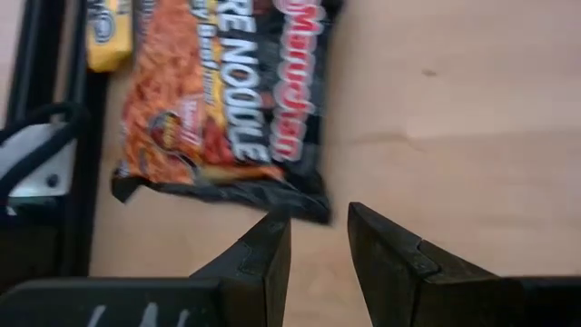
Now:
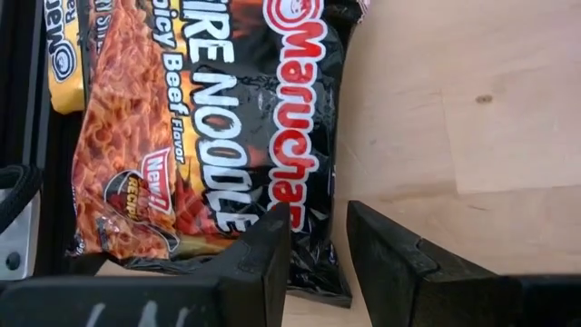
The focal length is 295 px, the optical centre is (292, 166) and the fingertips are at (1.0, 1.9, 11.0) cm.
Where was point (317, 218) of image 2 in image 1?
[311, 152]
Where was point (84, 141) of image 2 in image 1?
[135, 87]
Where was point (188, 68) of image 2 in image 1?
[218, 35]
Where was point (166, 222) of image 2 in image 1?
[195, 152]
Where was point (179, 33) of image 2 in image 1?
[211, 9]
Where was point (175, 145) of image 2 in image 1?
[206, 92]
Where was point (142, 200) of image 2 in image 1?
[177, 134]
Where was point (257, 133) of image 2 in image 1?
[268, 83]
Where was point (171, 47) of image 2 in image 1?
[205, 19]
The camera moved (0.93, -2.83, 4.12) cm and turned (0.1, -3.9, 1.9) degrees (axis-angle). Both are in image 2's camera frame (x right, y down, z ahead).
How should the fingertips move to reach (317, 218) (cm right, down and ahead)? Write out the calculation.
Match in image 1: (311, 152)
Lens distortion: small
Without the rotation = (311, 152) rotated by (-0.1, 3.9, -1.9) degrees = (331, 151)
Shift in y = 151 - 218 = -67 px
Pixels from centre = 151 - 166 = -15 px
Depth = (focal length * move down - pixels from centre * move ahead) / shift = (295 * (-2.83) - (-15) * 4.12) / (-67) = (-834.85 - (-61.8)) / (-67) = -773.05 / (-67) = 11.5 cm
Right of the camera = (x - centre x) * depth / focal length = (317 - 292) * 11.5 / 295 = 1.0 cm
Down from the camera = (y - centre y) * depth / focal length = (218 - 166) * 11.5 / 295 = 2.0 cm
Offset = (right, down, depth) - fingertips = (1.0, 2.0, 11.5) - (1.0, 1.9, 11.0) = (0.0, 0.1, 0.5) cm
Between the fingers? yes
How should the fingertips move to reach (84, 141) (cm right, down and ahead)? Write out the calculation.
Match in image 1: (135, 87)
Lens distortion: small
Without the rotation = (135, 87) rotated by (-0.1, 3.9, -1.9) degrees = (158, 95)
Shift in x = 158 - 84 = 74 px
Pixels from centre = 158 - 292 = -134 px
Depth = (focal length * move right - pixels from centre * move ahead) / shift = (295 * 0.93 - (-134) * 4.12) / 74 = (274.35 - (-552.08)) / 74 = 826.43 / 74 = 11.2 cm
Right of the camera = (x - centre x) * depth / focal length = (84 - 292) * 11.2 / 295 = -7.9 cm
Down from the camera = (y - centre y) * depth / focal length = (141 - 166) * 11.2 / 295 = -0.9 cm
Offset = (right, down, depth) - fingertips = (-7.9, -0.9, 11.2) - (1.0, 1.9, 11.0) = (-8.9, -2.8, 0.2) cm
Between the fingers? no
